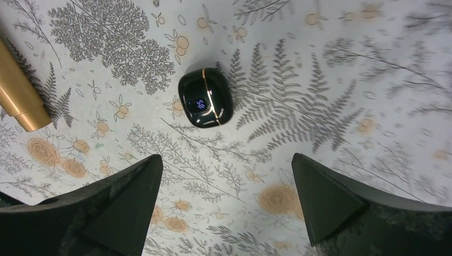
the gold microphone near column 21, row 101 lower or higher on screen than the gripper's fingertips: higher
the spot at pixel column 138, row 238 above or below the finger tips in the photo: below
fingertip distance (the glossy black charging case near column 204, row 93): 3 in
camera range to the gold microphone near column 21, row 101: 9 in
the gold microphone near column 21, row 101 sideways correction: left: 8 in
